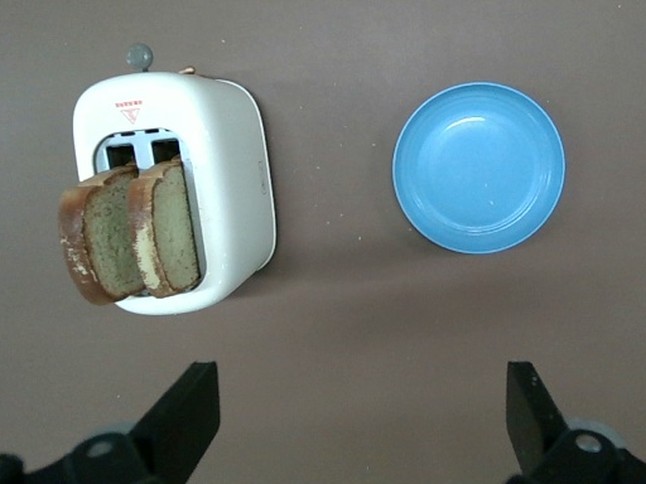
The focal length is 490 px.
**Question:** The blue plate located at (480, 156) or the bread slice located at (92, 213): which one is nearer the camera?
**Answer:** bread slice

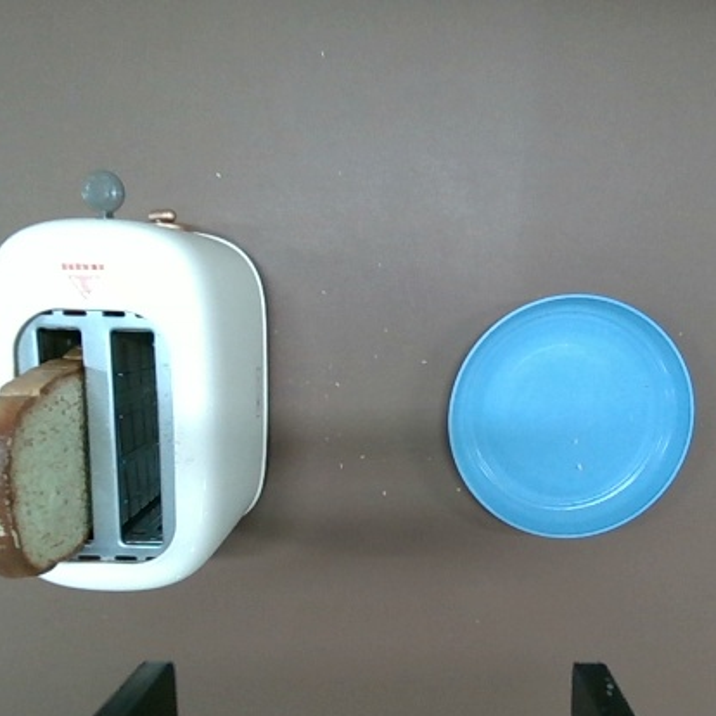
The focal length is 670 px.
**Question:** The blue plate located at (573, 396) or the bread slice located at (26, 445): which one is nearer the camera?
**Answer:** bread slice

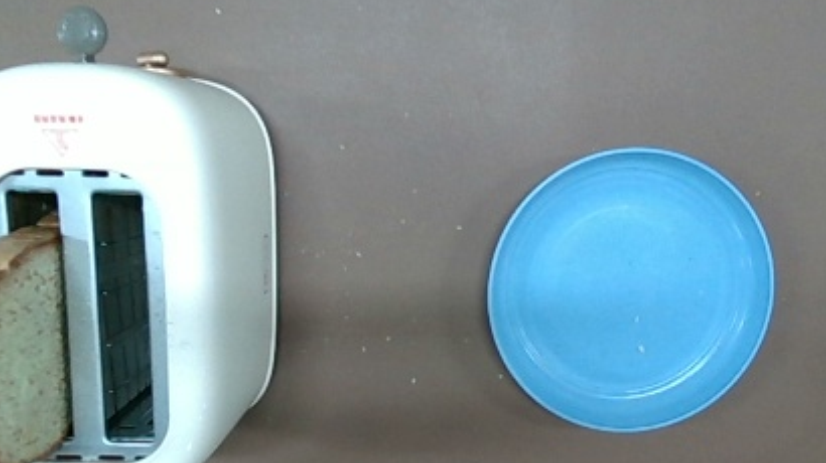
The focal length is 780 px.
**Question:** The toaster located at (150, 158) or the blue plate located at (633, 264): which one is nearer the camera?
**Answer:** toaster

